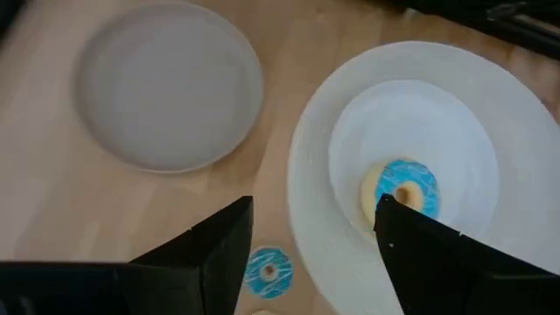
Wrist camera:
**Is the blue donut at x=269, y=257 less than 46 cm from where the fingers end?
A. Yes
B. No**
A

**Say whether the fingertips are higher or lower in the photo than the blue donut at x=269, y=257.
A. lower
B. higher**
B

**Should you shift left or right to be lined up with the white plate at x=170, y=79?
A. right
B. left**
B

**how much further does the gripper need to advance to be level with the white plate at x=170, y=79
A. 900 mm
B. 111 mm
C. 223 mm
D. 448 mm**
C

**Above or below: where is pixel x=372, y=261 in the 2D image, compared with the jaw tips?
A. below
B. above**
A

